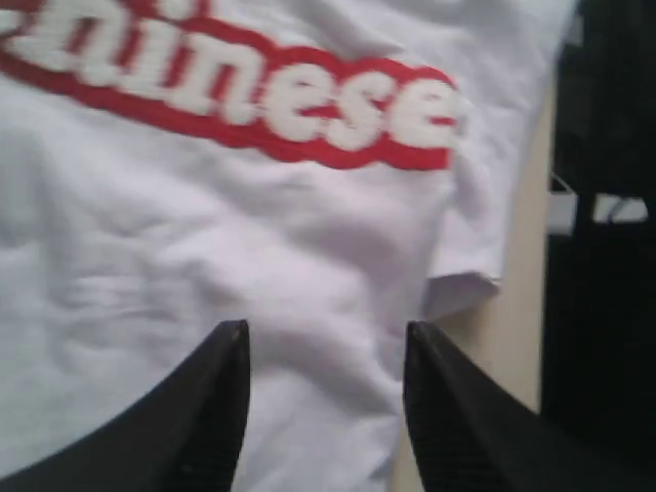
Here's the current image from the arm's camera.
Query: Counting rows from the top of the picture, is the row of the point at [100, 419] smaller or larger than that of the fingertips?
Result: larger
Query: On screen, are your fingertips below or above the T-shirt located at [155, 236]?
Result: below
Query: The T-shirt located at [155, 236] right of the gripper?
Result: no
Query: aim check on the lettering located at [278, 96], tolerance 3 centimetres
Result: no
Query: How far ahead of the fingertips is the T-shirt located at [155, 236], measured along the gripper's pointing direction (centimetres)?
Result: 12 centimetres
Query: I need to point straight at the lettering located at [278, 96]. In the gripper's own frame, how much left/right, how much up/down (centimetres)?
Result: left 3 centimetres / up 4 centimetres
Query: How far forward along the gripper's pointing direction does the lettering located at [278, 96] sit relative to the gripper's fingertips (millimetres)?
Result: 162 millimetres
